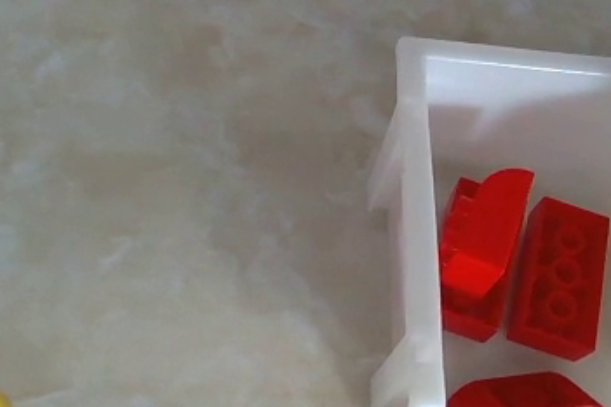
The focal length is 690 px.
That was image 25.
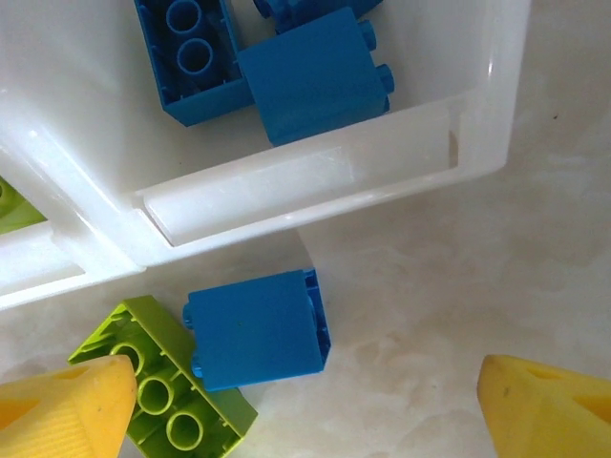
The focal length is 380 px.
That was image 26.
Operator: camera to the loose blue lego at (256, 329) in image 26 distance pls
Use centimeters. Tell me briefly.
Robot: About 11.7 cm.
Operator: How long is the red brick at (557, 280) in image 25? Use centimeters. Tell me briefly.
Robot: Probably 6.5 cm.
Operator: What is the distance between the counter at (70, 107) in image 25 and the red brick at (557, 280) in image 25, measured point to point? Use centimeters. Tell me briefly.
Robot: approx 23.6 cm
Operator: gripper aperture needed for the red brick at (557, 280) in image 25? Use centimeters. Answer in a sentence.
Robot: That'd be about 3.7 cm.
